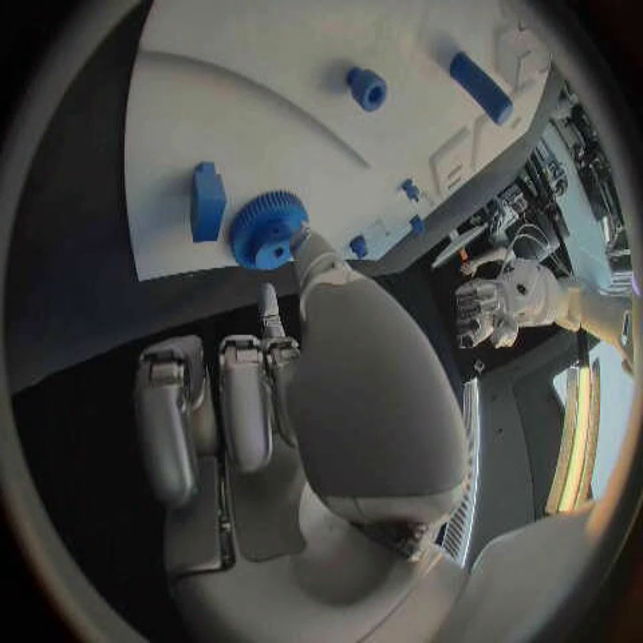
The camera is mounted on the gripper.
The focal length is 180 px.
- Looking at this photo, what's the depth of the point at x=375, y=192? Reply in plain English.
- The camera depth at the point at x=375, y=192 is 15.5 cm.
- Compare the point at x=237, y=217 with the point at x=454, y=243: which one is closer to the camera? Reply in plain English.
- For the point at x=237, y=217 versus the point at x=454, y=243, closer to the camera is the point at x=237, y=217.
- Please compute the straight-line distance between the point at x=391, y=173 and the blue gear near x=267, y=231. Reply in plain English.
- From the point at x=391, y=173 to the blue gear near x=267, y=231 it is 12.2 cm.
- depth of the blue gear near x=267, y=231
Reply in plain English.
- In this image, the depth of the blue gear near x=267, y=231 is roughly 11.0 cm.
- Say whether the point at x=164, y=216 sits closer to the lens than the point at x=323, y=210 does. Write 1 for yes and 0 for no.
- 1
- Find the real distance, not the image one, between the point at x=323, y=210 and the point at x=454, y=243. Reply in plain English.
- Between the point at x=323, y=210 and the point at x=454, y=243, the distance is 167.9 cm.
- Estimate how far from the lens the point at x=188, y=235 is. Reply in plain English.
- The point at x=188, y=235 lies at roughly 9.2 cm from the camera.
